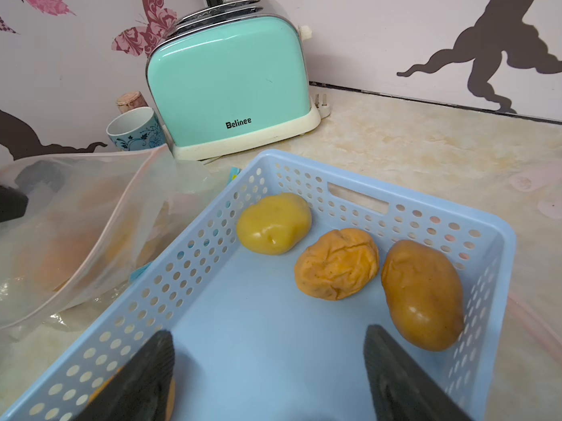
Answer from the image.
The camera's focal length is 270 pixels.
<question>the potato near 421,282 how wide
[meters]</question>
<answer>0.061m.</answer>
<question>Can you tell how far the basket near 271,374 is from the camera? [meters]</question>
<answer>0.247m.</answer>
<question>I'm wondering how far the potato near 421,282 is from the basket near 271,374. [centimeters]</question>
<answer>15.3cm.</answer>
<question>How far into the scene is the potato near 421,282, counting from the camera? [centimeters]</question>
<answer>22.3cm.</answer>
